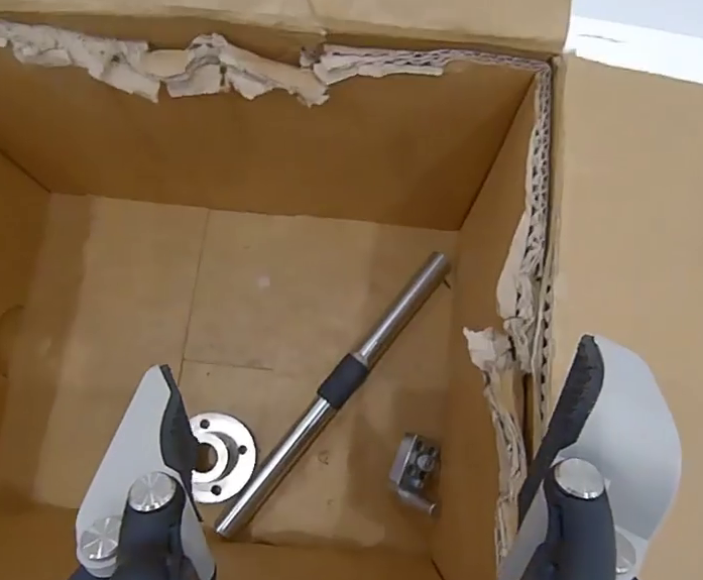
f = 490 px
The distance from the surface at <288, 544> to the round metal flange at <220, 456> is 69 millimetres.
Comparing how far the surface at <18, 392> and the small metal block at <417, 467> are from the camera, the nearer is the small metal block at <417, 467>.
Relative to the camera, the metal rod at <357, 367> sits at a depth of 304 millimetres.
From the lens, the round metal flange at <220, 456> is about 298 millimetres away.
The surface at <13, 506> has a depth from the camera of 299 millimetres.
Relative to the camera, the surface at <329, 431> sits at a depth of 307 millimetres.
